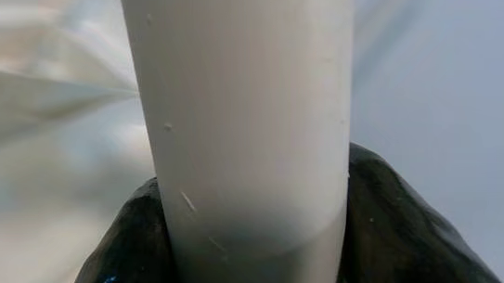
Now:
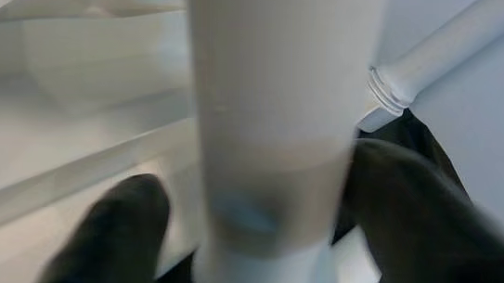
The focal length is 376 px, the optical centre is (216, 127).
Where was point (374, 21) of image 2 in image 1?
moved
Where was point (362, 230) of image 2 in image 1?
on the gripper
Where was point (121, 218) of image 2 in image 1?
on the gripper
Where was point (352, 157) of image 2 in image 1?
on the gripper
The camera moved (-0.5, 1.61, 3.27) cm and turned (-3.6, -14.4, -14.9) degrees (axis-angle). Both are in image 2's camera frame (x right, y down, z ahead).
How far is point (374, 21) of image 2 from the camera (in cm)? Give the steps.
In image 1: it moved, so can't triangulate
Depth by eye ≈ 6.9 cm
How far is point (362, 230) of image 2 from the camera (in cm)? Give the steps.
In image 1: it moves with the camera, so can't triangulate
Depth by eye ≈ 7.8 cm
